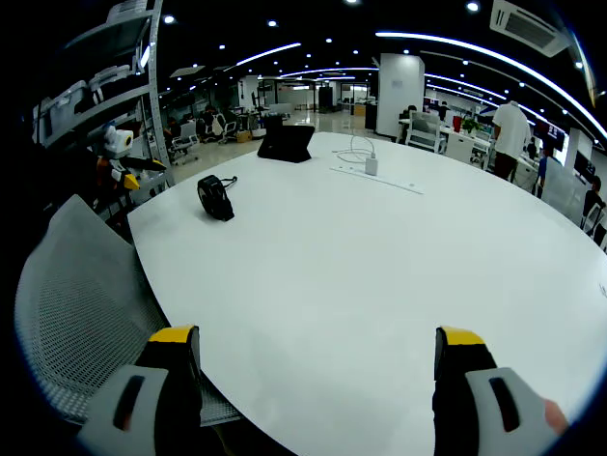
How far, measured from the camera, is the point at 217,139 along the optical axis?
4817mm

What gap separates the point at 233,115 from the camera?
4605 millimetres

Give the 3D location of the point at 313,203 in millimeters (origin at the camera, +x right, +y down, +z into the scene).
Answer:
(22, -56, 461)

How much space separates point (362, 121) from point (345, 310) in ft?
20.125

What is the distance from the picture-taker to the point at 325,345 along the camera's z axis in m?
0.203

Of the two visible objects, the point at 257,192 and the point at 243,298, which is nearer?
the point at 243,298

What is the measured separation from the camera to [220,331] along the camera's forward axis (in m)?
0.218

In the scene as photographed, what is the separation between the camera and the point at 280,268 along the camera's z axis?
305mm

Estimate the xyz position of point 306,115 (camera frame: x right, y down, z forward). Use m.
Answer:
(0.063, -3.244, 5.287)

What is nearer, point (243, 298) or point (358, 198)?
point (243, 298)

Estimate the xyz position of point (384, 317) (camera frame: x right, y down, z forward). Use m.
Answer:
(0.101, 0.112, 0.225)

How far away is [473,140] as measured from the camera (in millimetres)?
2056

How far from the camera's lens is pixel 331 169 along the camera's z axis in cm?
63.7

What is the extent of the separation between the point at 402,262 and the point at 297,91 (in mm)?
6622

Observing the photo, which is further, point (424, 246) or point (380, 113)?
point (380, 113)

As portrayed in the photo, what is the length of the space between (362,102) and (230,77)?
13.863ft

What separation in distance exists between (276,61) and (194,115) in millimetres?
3106

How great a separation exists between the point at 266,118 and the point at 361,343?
5555 millimetres

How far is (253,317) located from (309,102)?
21.670 ft

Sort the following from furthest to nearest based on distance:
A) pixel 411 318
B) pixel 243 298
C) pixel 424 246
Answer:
pixel 424 246
pixel 243 298
pixel 411 318

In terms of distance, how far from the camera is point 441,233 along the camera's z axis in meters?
0.352

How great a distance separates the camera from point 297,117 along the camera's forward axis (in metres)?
5.146

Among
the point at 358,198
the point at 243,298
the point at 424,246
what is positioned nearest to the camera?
the point at 243,298
